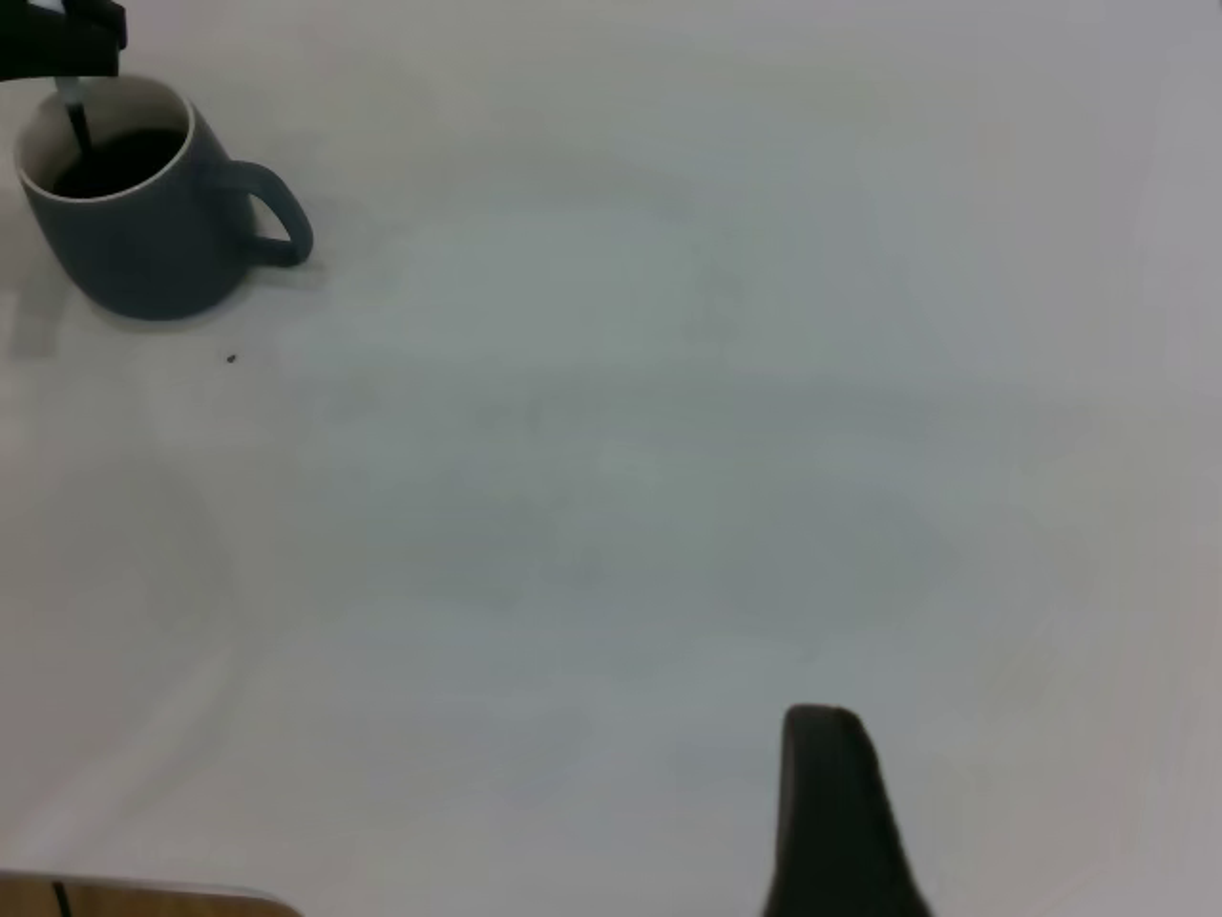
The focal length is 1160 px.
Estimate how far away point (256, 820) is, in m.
0.456
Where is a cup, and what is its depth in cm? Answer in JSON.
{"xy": [159, 249], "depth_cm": 54.3}
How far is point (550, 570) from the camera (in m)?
0.510
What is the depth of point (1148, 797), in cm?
46.1
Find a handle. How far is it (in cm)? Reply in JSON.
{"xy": [256, 180], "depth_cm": 54.8}
